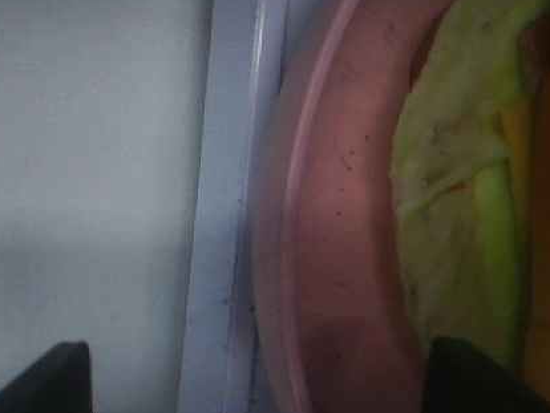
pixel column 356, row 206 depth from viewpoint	182 mm
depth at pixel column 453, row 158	178 mm
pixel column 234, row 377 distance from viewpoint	177 mm
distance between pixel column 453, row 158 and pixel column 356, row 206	28 mm
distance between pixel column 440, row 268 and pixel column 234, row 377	63 mm
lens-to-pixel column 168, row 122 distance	208 mm
